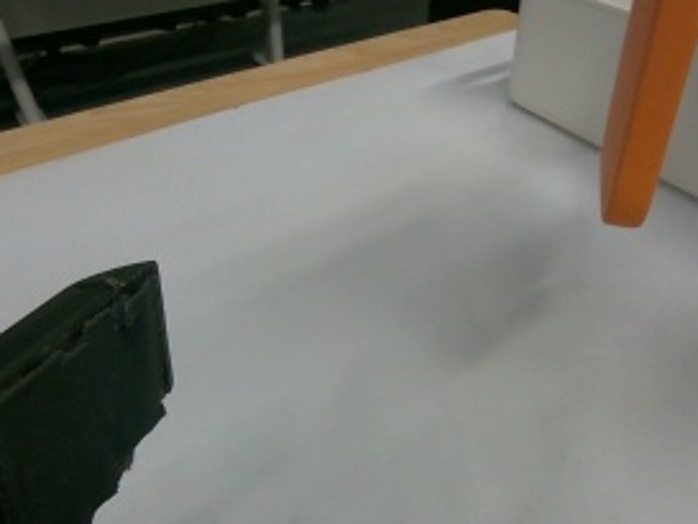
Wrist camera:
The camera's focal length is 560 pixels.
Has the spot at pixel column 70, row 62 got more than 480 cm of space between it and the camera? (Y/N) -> N.
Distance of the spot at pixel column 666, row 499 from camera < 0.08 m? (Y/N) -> N.
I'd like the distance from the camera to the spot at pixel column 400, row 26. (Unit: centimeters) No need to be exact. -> 229 cm.
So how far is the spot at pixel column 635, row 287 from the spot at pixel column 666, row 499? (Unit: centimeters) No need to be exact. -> 12 cm.
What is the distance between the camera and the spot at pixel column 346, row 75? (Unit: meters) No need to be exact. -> 0.50 m.
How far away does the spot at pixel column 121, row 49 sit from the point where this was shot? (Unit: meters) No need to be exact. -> 2.03 m.
